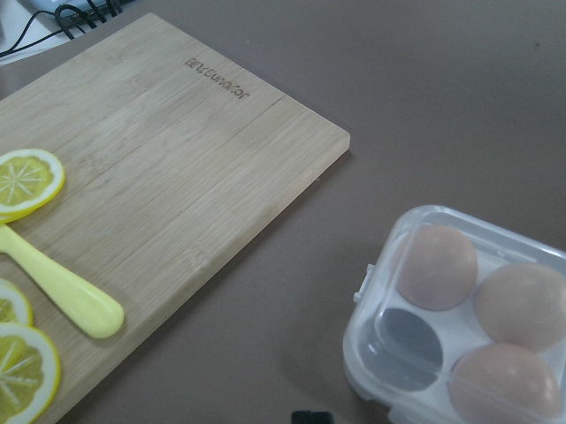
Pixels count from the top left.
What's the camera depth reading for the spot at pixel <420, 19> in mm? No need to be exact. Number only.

396

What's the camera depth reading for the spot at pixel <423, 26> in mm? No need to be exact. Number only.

390

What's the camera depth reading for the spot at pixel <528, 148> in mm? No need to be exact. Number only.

305

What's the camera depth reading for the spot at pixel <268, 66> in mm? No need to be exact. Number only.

370

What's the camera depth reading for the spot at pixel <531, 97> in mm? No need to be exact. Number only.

333

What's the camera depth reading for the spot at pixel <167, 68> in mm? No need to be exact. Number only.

346

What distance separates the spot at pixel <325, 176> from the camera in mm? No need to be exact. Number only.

301

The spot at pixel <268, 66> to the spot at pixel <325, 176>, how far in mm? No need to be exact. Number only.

133

